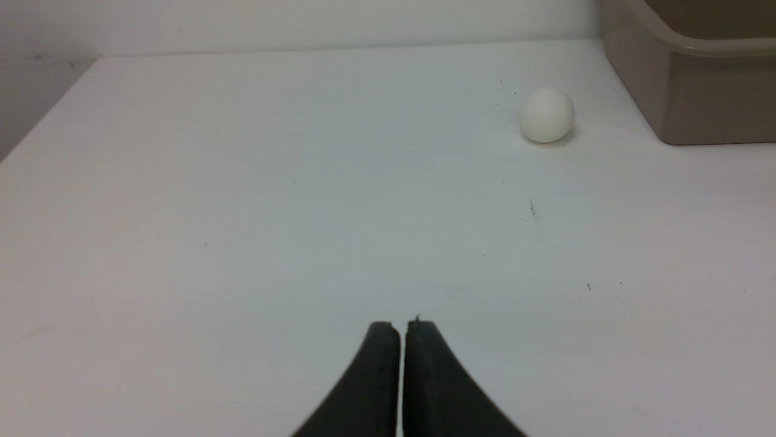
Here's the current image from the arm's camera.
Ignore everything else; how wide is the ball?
1.6in

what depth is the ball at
15.8in

